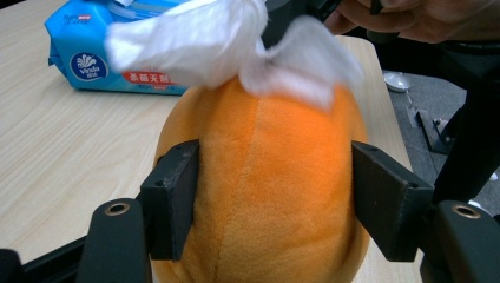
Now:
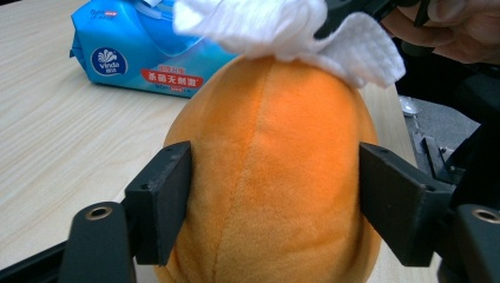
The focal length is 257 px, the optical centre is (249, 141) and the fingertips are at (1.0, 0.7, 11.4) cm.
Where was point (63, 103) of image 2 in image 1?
[47, 112]
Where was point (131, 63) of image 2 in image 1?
[111, 65]
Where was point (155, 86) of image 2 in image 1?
[138, 87]
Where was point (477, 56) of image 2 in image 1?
[442, 34]
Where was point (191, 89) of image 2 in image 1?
[174, 86]
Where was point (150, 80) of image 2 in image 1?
[132, 81]
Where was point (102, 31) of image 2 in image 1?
[77, 36]
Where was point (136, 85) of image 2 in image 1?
[119, 87]
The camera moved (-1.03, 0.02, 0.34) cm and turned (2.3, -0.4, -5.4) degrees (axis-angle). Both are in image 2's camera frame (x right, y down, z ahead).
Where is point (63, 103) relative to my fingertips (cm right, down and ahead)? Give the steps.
Same point in image 1: (47, 112)
Lens distortion: small
With the camera's turn undone = (47, 112) rotated by (-2.3, 0.4, 5.4) degrees = (54, 104)
Parallax in x = 54 - 63 = -9 px, too small to triangulate
Estimated depth ≈ 24.6 cm
Right of the camera ≈ -18.1 cm
Down from the camera ≈ -3.7 cm
From the fingertips = (right, down, depth) - fingertips = (-18.1, -3.7, 24.6) - (1.0, 0.7, 11.4) = (-19.1, -4.4, 13.2) cm
Between the fingers? no
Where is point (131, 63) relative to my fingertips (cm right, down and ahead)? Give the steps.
Same point in image 1: (111, 65)
Lens distortion: small
With the camera's turn undone = (111, 65) rotated by (-2.3, 0.4, 5.4) degrees = (122, 64)
Parallax in x = 122 - 131 = -9 px, too small to triangulate
Estimated depth ≈ 24.4 cm
Right of the camera = (x - centre x) * depth / focal length = (131 - 249) * 24.4 / 257 = -11.2 cm
Down from the camera = (y - centre y) * depth / focal length = (63 - 141) * 24.4 / 257 = -7.4 cm
From the fingertips = (right, down, depth) - fingertips = (-11.2, -7.4, 24.4) - (1.0, 0.7, 11.4) = (-12.2, -8.1, 13.0) cm
Between the fingers? no
